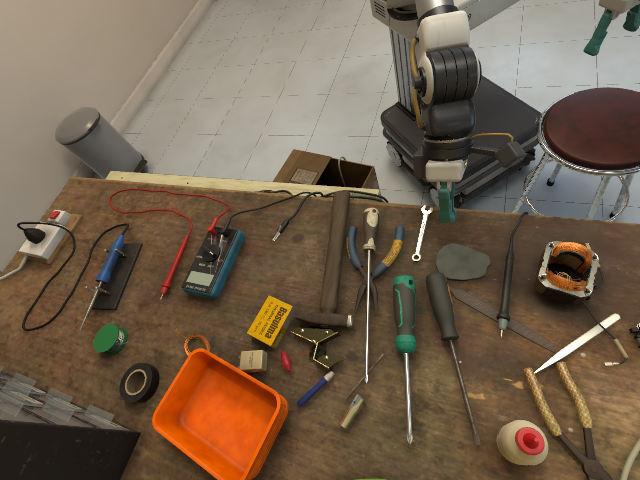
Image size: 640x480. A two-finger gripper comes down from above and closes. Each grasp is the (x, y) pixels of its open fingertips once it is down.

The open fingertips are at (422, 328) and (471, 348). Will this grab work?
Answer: Yes

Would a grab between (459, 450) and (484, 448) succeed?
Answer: No

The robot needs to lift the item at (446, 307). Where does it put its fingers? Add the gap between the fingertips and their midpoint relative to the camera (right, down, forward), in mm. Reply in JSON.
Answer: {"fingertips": [[442, 353], [463, 351]], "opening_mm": 29, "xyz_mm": [183, 155, 504]}

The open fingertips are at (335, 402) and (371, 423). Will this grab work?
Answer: Yes

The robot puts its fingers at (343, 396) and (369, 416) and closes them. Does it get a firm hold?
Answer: Yes

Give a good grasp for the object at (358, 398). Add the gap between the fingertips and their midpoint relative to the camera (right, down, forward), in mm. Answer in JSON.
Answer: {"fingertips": [[342, 403], [364, 420]], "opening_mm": 38, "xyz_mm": [46, 238, 505]}

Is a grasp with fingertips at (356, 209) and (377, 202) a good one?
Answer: No

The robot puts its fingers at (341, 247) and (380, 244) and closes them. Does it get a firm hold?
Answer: No

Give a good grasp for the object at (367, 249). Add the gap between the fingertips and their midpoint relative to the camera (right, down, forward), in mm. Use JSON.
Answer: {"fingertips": [[359, 234], [385, 232]], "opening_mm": 45, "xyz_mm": [91, -11, 634]}

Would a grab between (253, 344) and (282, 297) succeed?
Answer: Yes

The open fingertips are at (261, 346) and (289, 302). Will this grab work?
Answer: Yes

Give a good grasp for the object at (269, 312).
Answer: [[259, 346], [287, 301]]

